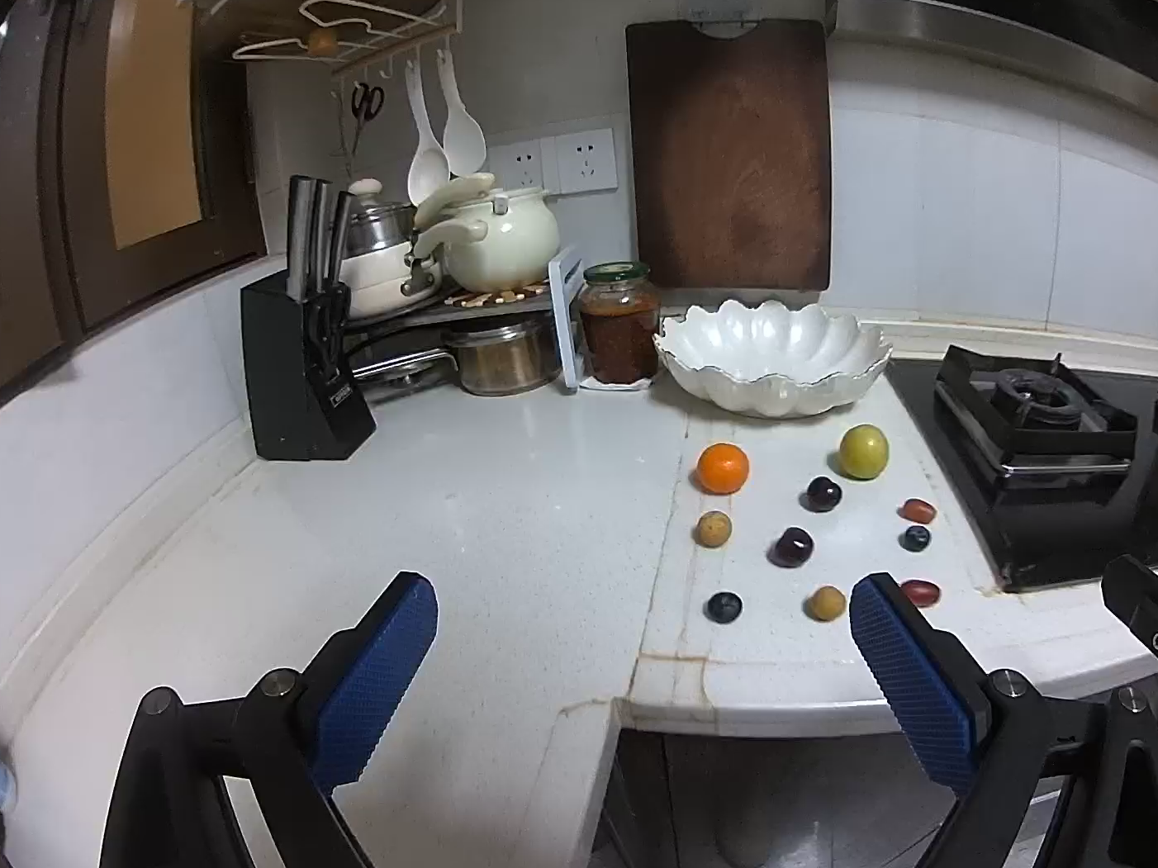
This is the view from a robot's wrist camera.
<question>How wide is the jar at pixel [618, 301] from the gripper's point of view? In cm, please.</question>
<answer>9.3 centimeters.</answer>
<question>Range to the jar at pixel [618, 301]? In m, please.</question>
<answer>0.592 meters.</answer>
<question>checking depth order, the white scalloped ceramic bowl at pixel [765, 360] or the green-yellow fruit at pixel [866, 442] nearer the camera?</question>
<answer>The green-yellow fruit.</answer>
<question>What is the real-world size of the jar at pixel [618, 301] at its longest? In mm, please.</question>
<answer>153 millimeters.</answer>
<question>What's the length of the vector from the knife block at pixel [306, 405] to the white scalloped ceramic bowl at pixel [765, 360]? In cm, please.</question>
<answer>57.7 centimeters.</answer>
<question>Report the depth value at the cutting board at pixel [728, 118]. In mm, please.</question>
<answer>567 millimeters.</answer>
